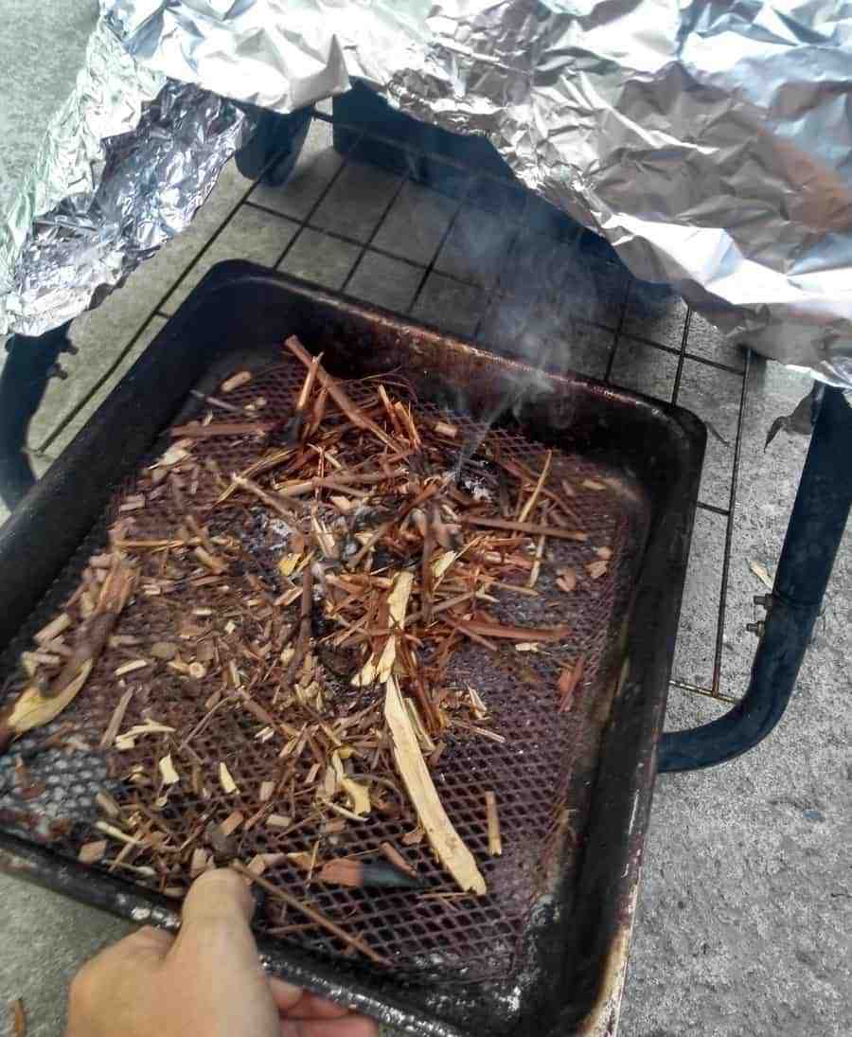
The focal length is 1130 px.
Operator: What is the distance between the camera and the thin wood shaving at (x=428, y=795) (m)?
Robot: 0.457 m or so.
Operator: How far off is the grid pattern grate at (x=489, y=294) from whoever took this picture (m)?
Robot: The grid pattern grate at (x=489, y=294) sits about 0.744 m away.
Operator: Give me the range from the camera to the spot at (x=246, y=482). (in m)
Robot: Estimated at 0.536 m.
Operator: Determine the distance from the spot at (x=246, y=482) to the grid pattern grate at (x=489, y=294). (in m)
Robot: They're about 0.276 m apart.
